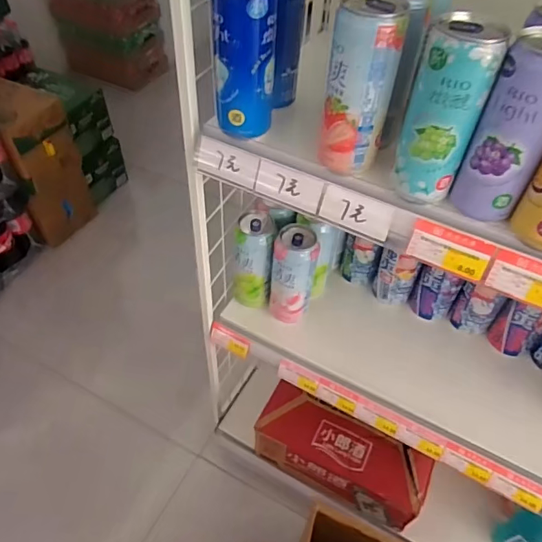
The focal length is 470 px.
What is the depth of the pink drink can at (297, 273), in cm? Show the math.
Opposite edges: (302, 224), (282, 322)
True span ≈ 15.2 cm
Apparent span = √((302 − 282)² + (322 − 224)²) = 100 px
Depth = focal length × true span / apparent span = 470 × 15.2 / 100 = 71.4 cm
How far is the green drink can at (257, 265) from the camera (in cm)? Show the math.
Opposite edges: (258, 210), (246, 306)
True span ≈ 15.1 cm
Apparent span = √((258 − 246)² + (306 − 210)²) = 97 px
Depth = focal length × true span / apparent span = 470 × 15.1 / 97 = 73.2 cm
